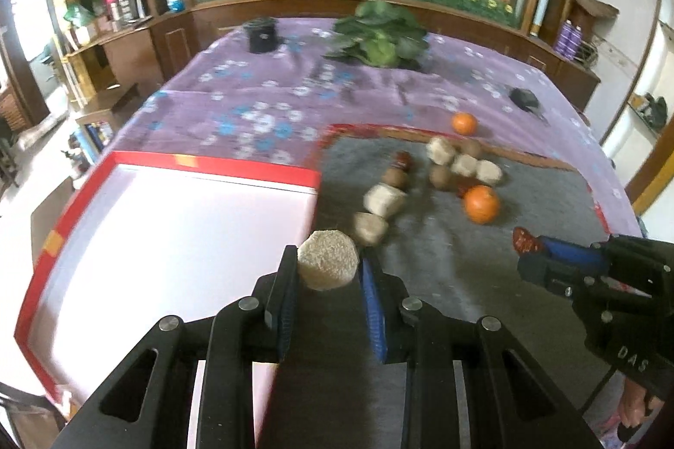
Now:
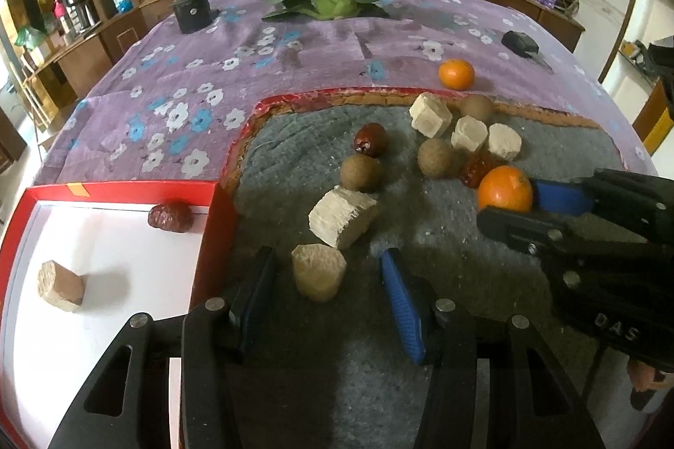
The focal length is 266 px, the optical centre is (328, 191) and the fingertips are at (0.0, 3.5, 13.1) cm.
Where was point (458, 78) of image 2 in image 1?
[464, 127]
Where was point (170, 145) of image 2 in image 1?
[258, 143]
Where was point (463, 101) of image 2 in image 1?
[465, 143]
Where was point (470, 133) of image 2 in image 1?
[465, 165]
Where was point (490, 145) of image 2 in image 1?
[478, 173]
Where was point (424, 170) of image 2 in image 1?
[434, 184]
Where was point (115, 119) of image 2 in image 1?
[201, 114]
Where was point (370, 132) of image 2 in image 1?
[402, 156]
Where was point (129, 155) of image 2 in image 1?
[220, 145]
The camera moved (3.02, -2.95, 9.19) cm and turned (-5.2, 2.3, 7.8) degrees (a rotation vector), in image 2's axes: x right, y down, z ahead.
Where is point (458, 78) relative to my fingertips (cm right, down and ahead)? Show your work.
In image 1: (464, 127)
Lens distortion: too large to triangulate
Depth ≈ 19.1 cm
Right of the camera ≈ 11.0 cm
Down from the camera ≈ -9.5 cm
From the fingertips = (right, down, depth) − fingertips = (11.0, -9.5, 19.1) − (0.0, 3.5, 13.1) = (11.0, -13.0, 6.0) cm
Between the fingers? no
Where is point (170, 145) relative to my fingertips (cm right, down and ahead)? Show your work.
In image 1: (258, 143)
Lens distortion: too large to triangulate
Depth ≈ 18.3 cm
Right of the camera ≈ -12.6 cm
Down from the camera ≈ -3.7 cm
From the fingertips = (right, down, depth) − fingertips = (-12.6, -3.7, 18.3) − (0.0, 3.5, 13.1) = (-12.6, -7.2, 5.2) cm
Between the fingers? no
